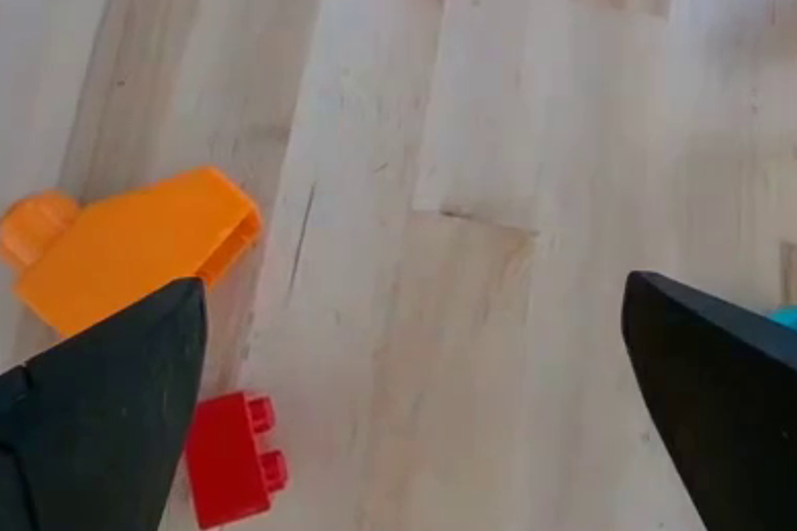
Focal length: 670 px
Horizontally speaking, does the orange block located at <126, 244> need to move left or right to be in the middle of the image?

right

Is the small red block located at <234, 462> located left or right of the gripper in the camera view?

left

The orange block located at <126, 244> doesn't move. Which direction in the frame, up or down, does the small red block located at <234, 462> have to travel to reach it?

up

